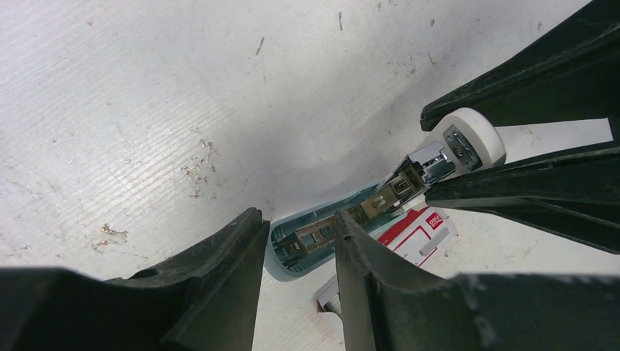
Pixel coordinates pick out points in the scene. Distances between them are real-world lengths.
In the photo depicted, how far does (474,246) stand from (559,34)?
0.670 feet

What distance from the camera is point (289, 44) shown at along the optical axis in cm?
21.3

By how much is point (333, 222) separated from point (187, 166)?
4.34 inches

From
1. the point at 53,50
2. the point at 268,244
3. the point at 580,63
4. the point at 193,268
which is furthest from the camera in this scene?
the point at 53,50

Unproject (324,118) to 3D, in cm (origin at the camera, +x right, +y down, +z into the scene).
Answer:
(1.2, -4.3, 22.5)

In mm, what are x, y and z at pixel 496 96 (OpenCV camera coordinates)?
(74, -32, 123)

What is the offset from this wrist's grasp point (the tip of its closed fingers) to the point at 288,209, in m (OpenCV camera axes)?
(-0.009, 0.004, 0.074)

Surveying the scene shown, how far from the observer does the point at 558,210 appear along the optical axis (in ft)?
0.400

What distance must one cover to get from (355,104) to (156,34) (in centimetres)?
13.7

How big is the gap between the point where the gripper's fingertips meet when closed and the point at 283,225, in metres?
0.009

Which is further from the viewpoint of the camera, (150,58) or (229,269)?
(150,58)

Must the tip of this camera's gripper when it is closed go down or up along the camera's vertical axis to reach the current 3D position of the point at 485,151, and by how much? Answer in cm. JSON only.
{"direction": "up", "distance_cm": 2.7}

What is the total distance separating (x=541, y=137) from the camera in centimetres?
27.9

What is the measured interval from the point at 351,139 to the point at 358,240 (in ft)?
0.462

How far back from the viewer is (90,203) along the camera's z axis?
19.1 centimetres

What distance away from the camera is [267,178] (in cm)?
21.8

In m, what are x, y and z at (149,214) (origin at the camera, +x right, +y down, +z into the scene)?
(-0.101, 0.022, 0.200)

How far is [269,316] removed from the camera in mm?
228

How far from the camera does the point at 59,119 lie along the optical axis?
182mm

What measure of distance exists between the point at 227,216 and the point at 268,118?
0.235 feet

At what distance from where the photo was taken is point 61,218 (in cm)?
18.7

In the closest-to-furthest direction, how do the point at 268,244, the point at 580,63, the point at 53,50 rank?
1. the point at 580,63
2. the point at 268,244
3. the point at 53,50

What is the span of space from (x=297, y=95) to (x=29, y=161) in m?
0.165

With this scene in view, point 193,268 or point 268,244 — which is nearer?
point 193,268

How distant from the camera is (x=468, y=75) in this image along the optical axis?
0.253m

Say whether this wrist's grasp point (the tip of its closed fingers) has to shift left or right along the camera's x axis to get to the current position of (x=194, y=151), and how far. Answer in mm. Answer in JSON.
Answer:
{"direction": "left", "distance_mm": 68}

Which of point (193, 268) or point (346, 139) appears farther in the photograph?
point (346, 139)
